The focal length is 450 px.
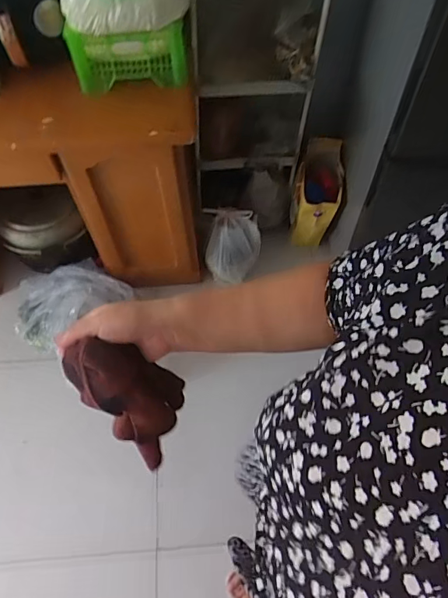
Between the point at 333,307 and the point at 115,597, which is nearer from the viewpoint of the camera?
the point at 333,307

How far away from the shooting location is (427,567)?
21.8cm

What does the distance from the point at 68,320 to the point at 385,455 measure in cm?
123.8

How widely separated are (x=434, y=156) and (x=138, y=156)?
2.389ft

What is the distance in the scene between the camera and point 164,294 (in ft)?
5.438

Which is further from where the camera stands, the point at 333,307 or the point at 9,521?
the point at 9,521

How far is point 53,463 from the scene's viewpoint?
1460mm

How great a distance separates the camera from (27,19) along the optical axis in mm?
1116

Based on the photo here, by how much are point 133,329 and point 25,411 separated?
4.058 feet

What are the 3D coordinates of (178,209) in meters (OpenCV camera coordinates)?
(-0.134, -0.263, 1.316)

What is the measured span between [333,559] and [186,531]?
113.3 centimetres

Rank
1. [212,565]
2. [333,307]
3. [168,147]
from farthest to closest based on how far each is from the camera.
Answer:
1. [212,565]
2. [168,147]
3. [333,307]

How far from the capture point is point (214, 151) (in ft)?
4.860

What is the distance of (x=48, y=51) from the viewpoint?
1.156 m

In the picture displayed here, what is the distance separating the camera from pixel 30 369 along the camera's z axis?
1.546 m

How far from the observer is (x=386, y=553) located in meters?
0.248

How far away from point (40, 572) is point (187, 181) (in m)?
1.150

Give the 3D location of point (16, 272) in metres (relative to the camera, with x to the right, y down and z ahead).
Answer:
(-0.781, -0.100, 1.683)

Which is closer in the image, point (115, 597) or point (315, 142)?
point (115, 597)

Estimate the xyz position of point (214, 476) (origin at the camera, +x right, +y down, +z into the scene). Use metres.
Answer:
(-0.028, 0.546, 1.377)

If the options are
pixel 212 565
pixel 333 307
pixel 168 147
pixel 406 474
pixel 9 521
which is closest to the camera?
pixel 406 474

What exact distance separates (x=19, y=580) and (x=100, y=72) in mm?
1362

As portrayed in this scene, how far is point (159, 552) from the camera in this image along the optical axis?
1.248 metres
